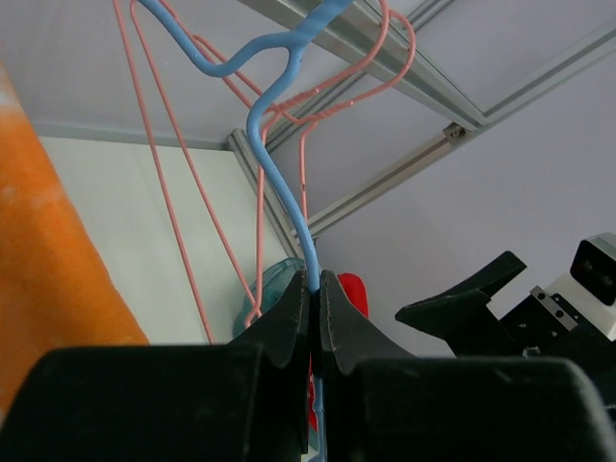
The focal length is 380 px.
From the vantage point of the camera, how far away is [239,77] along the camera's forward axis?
0.685 m

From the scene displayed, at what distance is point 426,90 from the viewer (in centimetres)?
36.0

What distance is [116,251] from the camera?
0.571m

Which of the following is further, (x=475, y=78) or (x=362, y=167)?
(x=362, y=167)

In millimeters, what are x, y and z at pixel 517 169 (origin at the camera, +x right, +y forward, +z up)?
(409, 747, 124)

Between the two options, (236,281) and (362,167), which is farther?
(362,167)

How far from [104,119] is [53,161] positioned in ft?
0.426

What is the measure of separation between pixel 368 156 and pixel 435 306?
64.4 cm

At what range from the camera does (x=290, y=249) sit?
34.94 inches

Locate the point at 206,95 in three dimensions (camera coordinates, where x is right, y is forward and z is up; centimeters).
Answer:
(-20.9, 73.5, 26.7)

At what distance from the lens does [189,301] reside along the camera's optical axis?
62.6 centimetres

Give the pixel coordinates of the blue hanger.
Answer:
[279, 193]

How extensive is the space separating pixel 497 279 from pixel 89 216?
0.556 m

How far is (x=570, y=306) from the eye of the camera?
30.0 cm

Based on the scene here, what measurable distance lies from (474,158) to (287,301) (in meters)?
0.780

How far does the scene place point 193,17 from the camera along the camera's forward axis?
0.543 m

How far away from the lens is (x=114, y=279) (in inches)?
21.52

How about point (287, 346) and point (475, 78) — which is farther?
point (475, 78)
